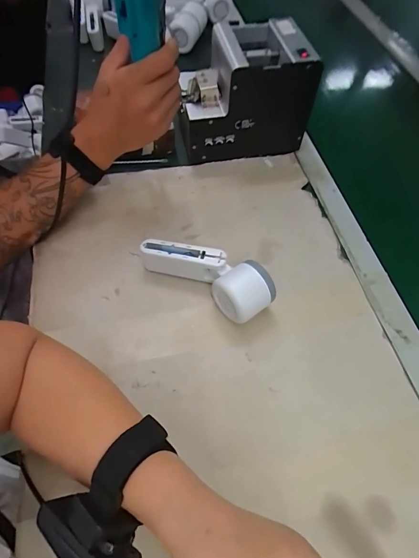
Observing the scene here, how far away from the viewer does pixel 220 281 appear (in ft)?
1.270

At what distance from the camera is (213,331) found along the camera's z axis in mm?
403

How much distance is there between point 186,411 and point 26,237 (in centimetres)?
28.7

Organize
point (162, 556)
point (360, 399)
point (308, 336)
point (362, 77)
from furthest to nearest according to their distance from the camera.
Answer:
point (362, 77) > point (308, 336) > point (360, 399) > point (162, 556)

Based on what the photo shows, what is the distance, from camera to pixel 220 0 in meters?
0.690

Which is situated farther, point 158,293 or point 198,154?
point 198,154

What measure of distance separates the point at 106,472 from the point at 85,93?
1.708ft

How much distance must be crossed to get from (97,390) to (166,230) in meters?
0.255

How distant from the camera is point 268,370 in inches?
15.15

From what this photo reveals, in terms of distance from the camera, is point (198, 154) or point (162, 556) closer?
point (162, 556)

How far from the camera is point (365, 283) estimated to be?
442 millimetres

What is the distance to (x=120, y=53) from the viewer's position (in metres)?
0.385

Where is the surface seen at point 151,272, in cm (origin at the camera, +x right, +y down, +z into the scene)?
(-7.3, -0.9, 43.9)

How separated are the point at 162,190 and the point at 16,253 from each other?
0.694 ft

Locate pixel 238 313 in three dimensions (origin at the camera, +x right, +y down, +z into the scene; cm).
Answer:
(3.2, 3.8, 38.7)

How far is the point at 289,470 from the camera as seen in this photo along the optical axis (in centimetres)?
32.7

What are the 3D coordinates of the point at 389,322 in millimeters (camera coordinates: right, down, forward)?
(216, 52, 416)

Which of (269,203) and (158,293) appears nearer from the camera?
(158,293)

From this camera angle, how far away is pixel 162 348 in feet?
1.274

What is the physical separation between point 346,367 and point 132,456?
0.263 metres

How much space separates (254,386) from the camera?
0.373m

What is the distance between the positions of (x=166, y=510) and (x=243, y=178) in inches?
17.46

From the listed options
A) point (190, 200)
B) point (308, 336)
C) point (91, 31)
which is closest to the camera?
point (308, 336)
